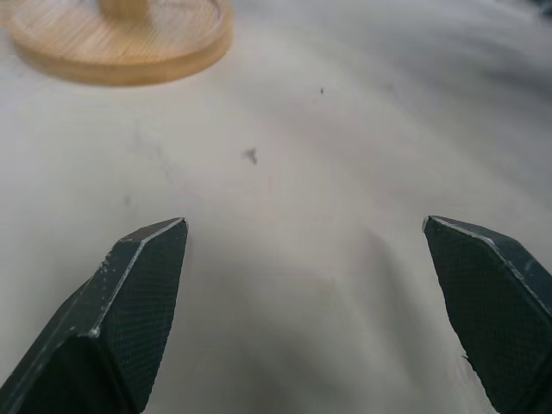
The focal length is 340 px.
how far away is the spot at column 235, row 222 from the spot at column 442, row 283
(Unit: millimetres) 66 millimetres.
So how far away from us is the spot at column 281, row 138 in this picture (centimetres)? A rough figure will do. 15 centimetres.
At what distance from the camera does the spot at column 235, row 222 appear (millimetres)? 117 millimetres.
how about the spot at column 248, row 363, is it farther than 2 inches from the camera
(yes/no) Yes.
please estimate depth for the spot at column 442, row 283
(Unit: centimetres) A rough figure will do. 9 centimetres.
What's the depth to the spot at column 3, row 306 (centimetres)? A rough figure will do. 9 centimetres.
